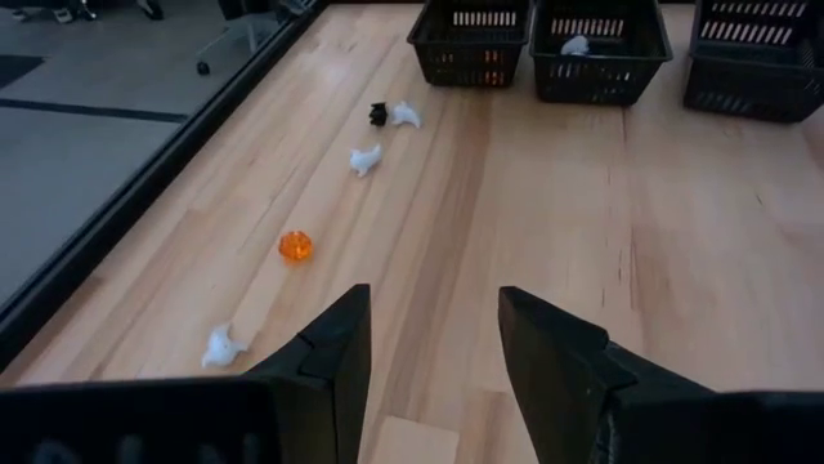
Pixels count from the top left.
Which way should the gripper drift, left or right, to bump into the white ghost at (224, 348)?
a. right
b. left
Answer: b. left
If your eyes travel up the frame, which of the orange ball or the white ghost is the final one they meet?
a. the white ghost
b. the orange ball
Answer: b. the orange ball
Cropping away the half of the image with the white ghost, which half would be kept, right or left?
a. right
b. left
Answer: a. right
